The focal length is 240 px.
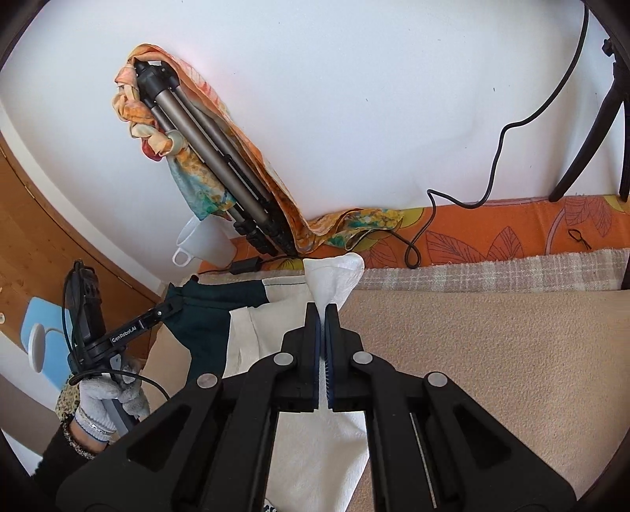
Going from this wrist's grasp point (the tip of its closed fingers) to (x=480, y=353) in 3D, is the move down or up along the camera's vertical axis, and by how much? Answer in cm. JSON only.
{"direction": "down", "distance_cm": 4.5}

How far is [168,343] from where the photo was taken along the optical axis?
1.282ft

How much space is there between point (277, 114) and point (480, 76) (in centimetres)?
19.9

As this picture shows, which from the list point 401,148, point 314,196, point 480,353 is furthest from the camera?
point 314,196

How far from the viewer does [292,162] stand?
276mm

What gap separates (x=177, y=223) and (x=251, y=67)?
1.534 feet

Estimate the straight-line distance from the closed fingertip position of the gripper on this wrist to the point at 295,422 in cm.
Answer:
13.5

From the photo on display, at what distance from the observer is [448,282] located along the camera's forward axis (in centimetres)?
19.6

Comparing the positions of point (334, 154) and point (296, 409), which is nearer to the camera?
point (296, 409)

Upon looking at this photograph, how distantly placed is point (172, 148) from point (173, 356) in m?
0.364

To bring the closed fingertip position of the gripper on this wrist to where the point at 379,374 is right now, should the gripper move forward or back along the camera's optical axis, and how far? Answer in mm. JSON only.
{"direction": "back", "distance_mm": 59}

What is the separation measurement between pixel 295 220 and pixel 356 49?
0.685ft

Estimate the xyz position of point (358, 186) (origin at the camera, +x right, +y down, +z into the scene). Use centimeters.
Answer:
(5.0, -7.3, 27.7)

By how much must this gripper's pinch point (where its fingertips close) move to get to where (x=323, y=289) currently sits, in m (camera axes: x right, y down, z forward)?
(0.003, -0.015, 0.002)

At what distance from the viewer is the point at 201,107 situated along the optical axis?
20.4 cm

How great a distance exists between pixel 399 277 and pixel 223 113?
0.810ft

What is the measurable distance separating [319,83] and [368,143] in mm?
78

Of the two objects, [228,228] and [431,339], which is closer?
[431,339]

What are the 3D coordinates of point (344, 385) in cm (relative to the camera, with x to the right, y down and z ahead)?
(0.9, 4.4, 7.0)

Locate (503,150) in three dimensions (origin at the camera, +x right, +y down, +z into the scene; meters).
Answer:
(0.179, -0.094, 0.166)

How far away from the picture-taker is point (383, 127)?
20.3cm

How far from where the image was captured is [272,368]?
7.4 centimetres

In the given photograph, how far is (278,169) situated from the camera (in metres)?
0.290

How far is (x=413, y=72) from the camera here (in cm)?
14.7

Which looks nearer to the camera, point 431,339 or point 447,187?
point 431,339

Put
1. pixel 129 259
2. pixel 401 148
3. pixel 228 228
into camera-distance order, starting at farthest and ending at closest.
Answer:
1. pixel 129 259
2. pixel 228 228
3. pixel 401 148

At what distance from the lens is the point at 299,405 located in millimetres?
66
